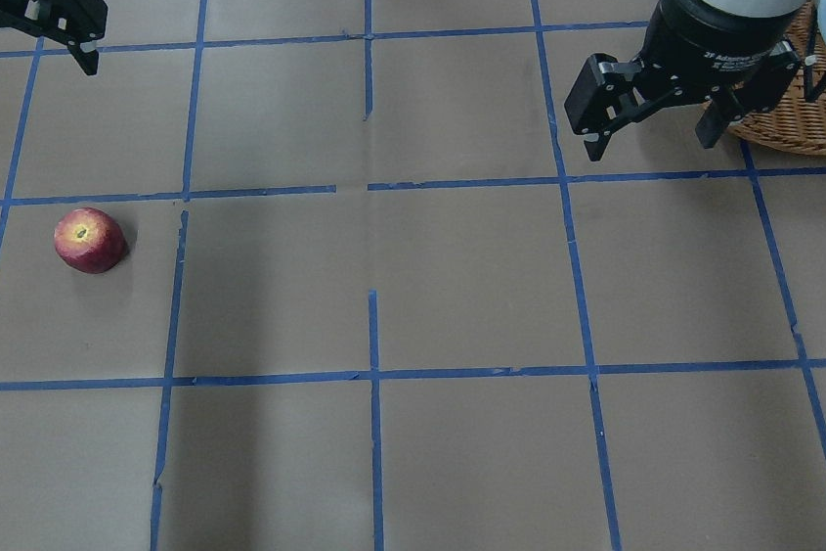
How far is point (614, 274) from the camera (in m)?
0.82
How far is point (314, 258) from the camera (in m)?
0.85
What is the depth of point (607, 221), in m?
0.85
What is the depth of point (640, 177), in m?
0.87
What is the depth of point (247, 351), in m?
0.80
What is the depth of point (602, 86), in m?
0.46
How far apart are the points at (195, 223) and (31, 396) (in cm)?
27.5
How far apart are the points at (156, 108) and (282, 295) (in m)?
0.33
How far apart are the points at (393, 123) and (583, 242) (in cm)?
28.7
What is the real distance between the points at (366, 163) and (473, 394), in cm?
32.0
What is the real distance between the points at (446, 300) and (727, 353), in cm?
32.1
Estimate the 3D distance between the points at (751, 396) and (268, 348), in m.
0.54
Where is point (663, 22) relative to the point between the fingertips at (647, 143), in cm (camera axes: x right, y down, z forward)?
-4.4, -6.6, -12.5
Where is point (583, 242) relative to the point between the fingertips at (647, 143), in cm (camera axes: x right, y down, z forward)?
4.3, 9.8, 28.7
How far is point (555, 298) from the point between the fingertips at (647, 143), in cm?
30.8
